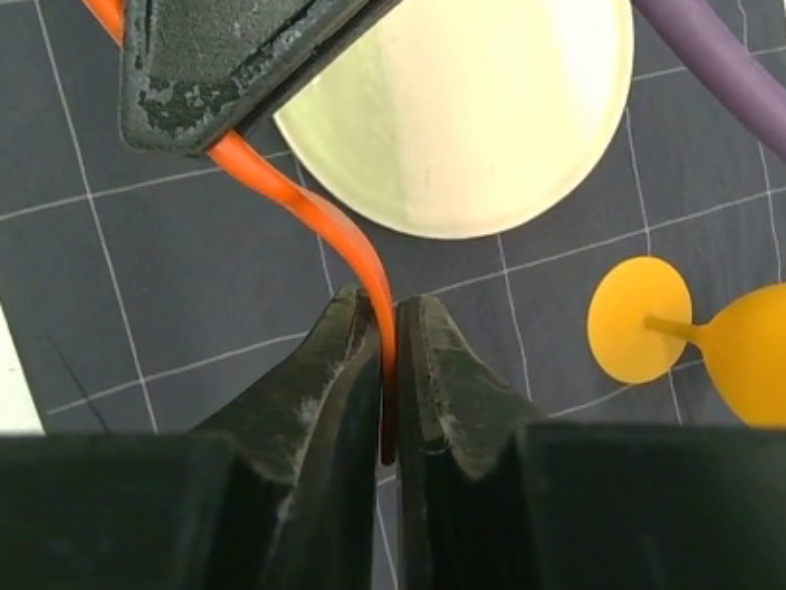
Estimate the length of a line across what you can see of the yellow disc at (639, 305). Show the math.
Real size ≈ 7.4 cm
Edges: (639, 258), (639, 383)
Apparent size = 383 - 258 = 125 px
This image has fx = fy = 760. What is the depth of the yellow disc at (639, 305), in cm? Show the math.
Depth = focal length · real size / apparent size = 760 · 7.4 / 125 = 45.0 cm
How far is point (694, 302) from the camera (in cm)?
45.6
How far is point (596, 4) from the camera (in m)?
0.413
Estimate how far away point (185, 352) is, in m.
0.349
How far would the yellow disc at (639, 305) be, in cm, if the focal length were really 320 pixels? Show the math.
Depth = focal length · real size / apparent size = 320 · 7.4 / 125 = 18.9 cm
